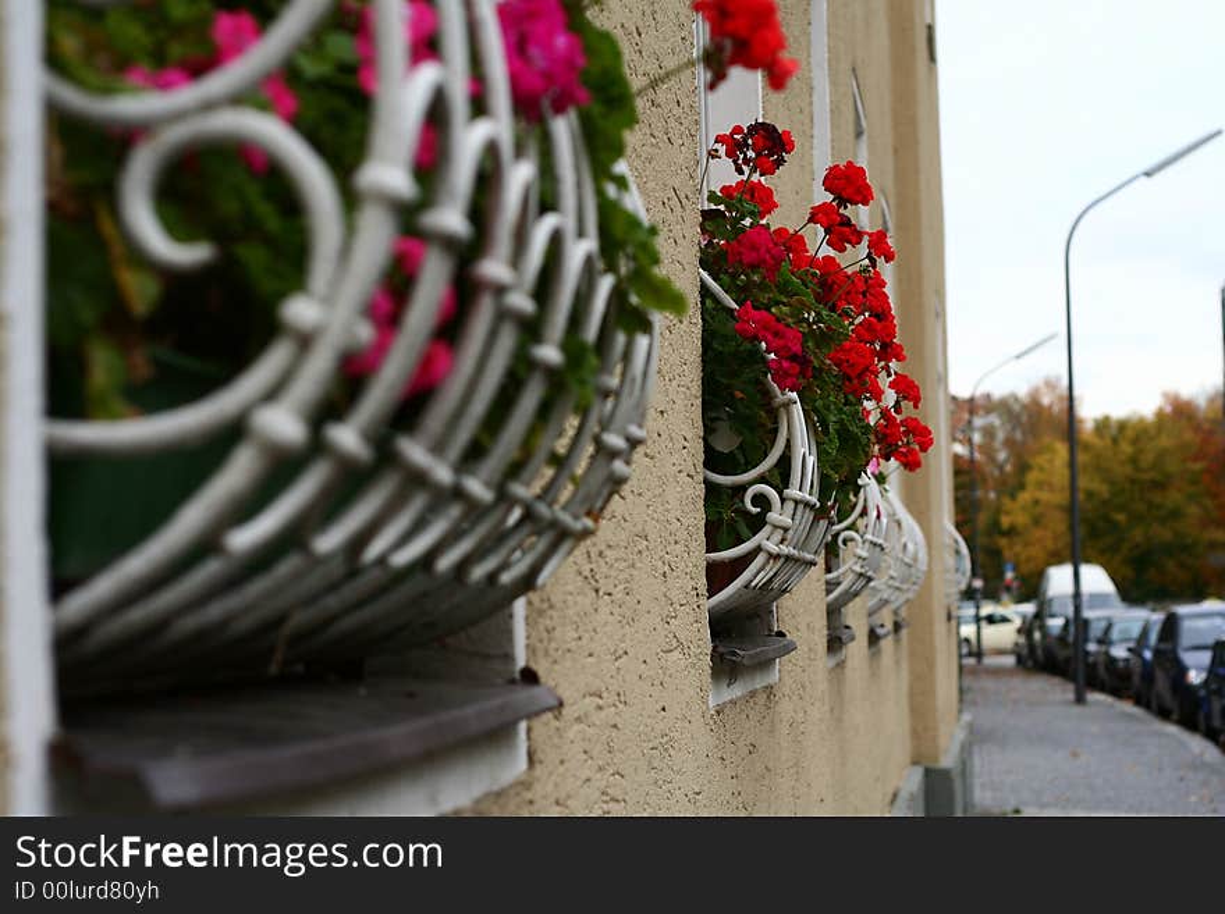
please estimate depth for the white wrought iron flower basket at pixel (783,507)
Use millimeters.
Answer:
The white wrought iron flower basket at pixel (783,507) sits about 3842 millimeters away.
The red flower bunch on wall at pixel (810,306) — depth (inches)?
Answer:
That's 156.5 inches.
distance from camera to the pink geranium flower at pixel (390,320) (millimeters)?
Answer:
About 2237 millimeters from the camera.
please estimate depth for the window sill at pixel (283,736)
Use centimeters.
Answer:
I'd estimate 231.3 centimeters.
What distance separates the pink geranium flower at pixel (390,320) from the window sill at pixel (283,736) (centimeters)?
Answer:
It's about 39.7 centimeters.
